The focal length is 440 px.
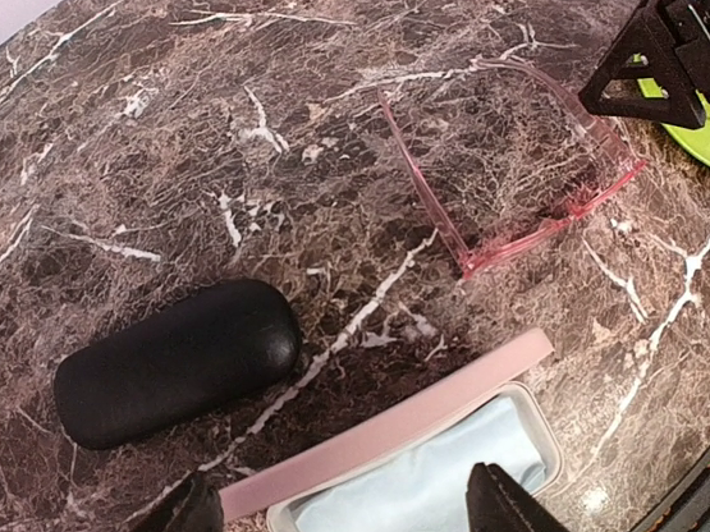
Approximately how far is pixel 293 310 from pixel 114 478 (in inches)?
6.38

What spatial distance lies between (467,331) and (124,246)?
23.1 centimetres

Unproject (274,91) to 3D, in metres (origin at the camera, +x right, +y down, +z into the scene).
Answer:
(-0.059, -0.130, 0.306)

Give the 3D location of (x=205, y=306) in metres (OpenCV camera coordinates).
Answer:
(-0.080, 0.022, 0.225)

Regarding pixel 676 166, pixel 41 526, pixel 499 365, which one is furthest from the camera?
pixel 676 166

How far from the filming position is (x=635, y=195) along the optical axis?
0.276 metres

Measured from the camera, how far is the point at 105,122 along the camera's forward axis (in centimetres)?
30.5

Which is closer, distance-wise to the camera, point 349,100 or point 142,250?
point 142,250

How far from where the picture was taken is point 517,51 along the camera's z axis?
31.6cm

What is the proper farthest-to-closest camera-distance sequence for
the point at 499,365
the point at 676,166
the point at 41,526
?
1. the point at 676,166
2. the point at 41,526
3. the point at 499,365

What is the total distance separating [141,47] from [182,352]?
0.283 metres

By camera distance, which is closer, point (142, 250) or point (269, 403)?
point (269, 403)

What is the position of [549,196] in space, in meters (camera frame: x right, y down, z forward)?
(0.133, -0.047, 0.277)

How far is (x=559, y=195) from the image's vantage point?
0.277 metres

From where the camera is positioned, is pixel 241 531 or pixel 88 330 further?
pixel 88 330

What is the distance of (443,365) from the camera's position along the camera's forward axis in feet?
0.811

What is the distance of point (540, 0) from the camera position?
33.7 cm

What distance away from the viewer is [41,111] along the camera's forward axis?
1.030 ft

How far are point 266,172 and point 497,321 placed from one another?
0.176 meters

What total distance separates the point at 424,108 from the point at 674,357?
250mm

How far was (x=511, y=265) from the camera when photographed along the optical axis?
26.4 centimetres

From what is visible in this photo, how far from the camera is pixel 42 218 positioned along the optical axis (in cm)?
28.1

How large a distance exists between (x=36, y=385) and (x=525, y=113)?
406mm
